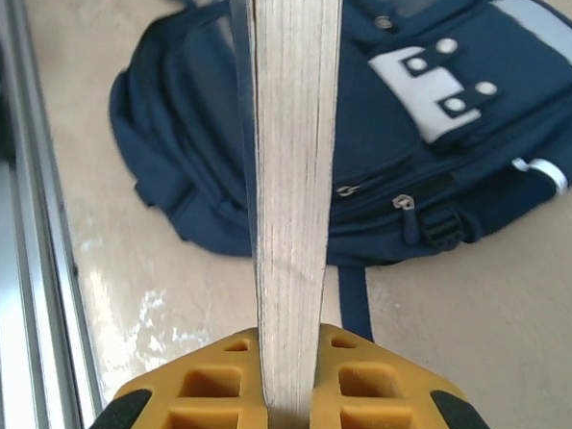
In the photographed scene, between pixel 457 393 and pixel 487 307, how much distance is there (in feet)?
0.938

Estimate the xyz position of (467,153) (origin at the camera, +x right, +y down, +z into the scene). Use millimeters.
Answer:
(157, -53, 321)

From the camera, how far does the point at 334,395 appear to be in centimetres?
6.2

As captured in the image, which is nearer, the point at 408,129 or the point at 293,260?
the point at 293,260

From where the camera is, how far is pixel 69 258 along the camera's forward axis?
1.100 feet

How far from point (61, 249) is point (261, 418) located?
34.5 centimetres

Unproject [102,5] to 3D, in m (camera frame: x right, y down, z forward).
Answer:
(-0.242, -0.276, 0.490)

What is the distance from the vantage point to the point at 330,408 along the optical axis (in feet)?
0.192

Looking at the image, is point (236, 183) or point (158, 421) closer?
point (158, 421)

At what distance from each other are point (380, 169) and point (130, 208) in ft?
0.760

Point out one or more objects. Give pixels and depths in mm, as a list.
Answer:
- book (290, 172): 56 mm
- backpack (435, 172): 314 mm

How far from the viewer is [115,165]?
0.378 meters

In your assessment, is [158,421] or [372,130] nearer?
[158,421]

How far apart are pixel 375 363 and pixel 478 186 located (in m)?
0.289

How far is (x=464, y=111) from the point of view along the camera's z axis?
0.329 m

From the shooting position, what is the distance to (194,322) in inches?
12.13

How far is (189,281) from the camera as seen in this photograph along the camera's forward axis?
0.323 m

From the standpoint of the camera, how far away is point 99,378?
0.955 feet
